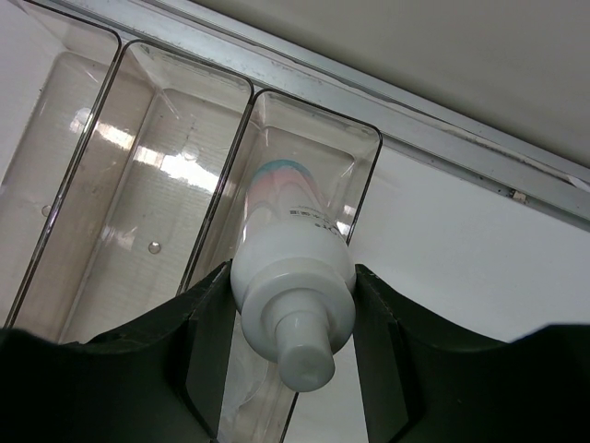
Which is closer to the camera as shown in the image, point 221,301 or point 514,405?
point 514,405

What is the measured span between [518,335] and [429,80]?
0.653 ft

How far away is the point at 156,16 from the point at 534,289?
354 mm

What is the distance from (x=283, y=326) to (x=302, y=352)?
1.1cm

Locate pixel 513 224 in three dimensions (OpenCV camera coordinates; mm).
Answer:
(165, 4, 269)

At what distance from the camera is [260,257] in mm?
118

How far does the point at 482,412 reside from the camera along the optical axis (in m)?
0.047

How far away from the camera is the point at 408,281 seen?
0.262m

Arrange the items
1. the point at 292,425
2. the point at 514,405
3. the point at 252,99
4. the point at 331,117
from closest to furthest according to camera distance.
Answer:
the point at 514,405, the point at 252,99, the point at 331,117, the point at 292,425

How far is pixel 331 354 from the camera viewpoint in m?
0.094

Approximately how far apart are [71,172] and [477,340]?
8.13 inches

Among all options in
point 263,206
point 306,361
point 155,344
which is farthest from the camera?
point 263,206

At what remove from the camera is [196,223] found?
25.6 centimetres

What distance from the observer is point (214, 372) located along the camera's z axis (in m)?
0.105

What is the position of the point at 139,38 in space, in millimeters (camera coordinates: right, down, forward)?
(-117, -140, 278)

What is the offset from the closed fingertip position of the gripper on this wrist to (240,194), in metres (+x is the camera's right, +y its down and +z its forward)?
(-0.037, -0.039, 0.111)

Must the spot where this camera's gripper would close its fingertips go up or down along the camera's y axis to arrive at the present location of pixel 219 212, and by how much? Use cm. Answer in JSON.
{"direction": "up", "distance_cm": 2.6}

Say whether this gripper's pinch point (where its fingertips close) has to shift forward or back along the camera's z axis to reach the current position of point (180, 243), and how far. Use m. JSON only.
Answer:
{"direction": "forward", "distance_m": 0.106}

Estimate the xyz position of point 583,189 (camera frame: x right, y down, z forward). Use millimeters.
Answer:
(234, -24, 288)

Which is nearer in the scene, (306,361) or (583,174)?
(306,361)

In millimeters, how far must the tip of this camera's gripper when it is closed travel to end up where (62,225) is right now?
140

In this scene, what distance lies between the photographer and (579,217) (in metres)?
0.285

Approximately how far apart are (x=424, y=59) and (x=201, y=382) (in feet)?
0.812

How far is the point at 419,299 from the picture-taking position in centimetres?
26.2

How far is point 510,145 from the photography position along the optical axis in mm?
288

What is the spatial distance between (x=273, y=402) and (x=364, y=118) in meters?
0.221

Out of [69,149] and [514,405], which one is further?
[69,149]
